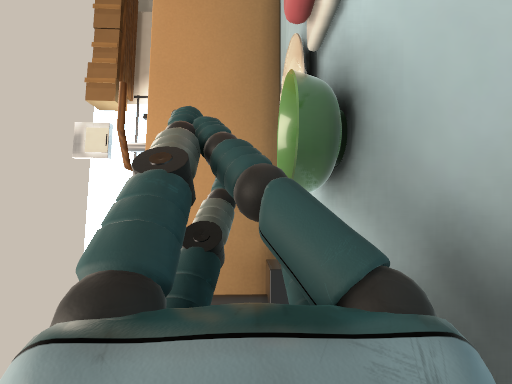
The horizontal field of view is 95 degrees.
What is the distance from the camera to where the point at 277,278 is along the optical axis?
1.144ft

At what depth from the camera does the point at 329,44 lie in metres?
0.203

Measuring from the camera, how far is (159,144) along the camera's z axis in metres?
0.084

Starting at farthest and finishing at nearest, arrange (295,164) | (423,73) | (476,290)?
(295,164)
(423,73)
(476,290)

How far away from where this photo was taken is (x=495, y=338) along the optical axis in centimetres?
6.6

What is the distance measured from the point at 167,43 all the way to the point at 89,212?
3273 mm

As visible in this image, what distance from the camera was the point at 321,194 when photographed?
0.724ft

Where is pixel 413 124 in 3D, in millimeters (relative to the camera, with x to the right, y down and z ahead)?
(66, -28, 99)

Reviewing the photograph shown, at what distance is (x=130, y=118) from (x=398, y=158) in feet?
12.044

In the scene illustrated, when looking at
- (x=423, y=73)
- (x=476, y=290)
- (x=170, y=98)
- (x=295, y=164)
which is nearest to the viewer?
(x=476, y=290)

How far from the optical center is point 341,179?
0.174 metres

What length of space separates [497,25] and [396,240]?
82 millimetres

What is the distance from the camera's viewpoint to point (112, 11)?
290.1cm

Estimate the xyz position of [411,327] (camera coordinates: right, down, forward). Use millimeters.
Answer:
(23, 20, 35)

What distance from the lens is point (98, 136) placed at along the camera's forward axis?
7.615ft

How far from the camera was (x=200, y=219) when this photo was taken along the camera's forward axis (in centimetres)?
10.8

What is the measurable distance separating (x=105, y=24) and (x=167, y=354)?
13.051 feet

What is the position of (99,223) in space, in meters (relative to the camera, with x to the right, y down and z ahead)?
(-2.025, 0.408, 3.039)

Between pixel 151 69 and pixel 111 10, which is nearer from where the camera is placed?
pixel 151 69

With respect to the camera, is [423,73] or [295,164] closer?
[423,73]

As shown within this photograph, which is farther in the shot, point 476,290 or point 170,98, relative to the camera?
point 170,98

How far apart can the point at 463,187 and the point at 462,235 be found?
16mm

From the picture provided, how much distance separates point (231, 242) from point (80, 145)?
2557mm
